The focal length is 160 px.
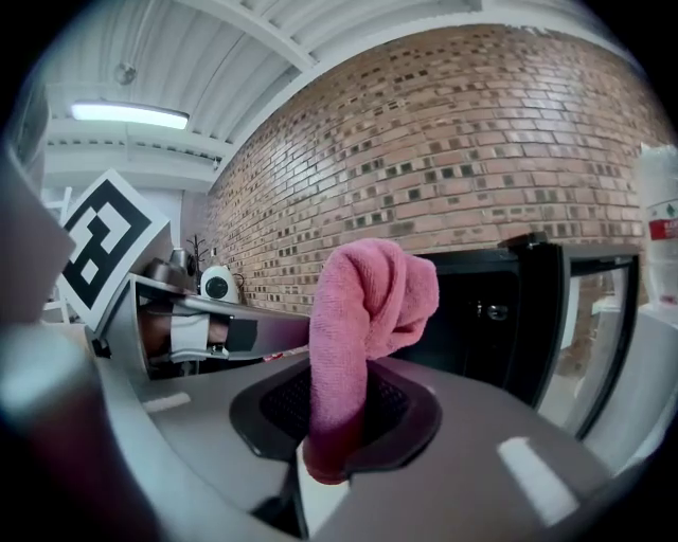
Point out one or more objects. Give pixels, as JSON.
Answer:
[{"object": "fridge", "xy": [510, 317]}]

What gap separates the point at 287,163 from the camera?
2.944 feet

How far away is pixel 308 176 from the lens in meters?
0.810

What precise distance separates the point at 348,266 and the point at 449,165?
0.667 m

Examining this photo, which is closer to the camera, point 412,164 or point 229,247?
point 412,164

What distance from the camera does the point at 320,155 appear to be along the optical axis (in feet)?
2.475

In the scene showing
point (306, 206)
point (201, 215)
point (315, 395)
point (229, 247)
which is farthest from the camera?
point (201, 215)

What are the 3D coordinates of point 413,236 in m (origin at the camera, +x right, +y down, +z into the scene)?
(0.275, -0.136, 0.561)

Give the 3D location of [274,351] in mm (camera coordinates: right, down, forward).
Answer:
(-45, 55, 101)

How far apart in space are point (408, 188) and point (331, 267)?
624 mm

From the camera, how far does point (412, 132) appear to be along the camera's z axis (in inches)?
19.69

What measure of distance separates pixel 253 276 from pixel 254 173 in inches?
34.52

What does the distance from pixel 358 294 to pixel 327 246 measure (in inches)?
28.29

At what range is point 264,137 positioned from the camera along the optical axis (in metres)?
1.044

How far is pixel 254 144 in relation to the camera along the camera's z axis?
3.704 ft

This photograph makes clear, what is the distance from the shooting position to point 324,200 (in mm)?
765

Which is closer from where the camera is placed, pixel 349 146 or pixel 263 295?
pixel 349 146

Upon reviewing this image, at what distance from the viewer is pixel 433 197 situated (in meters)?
0.504
